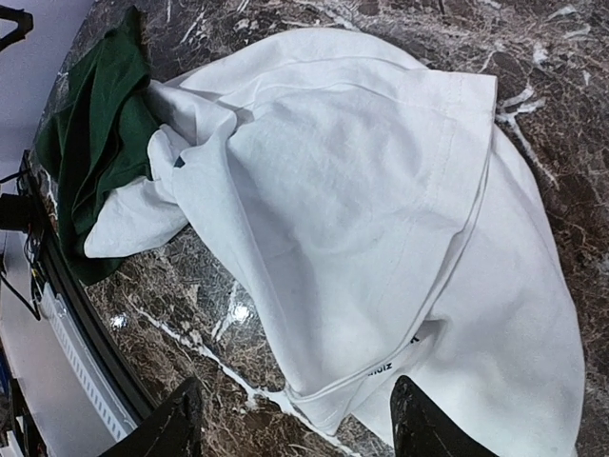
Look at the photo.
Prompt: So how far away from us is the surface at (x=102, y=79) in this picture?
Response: 9.2 inches

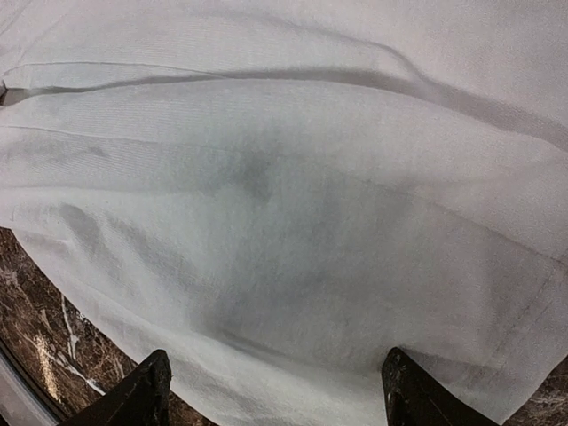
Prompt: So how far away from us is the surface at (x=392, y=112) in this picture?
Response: 3.1 inches

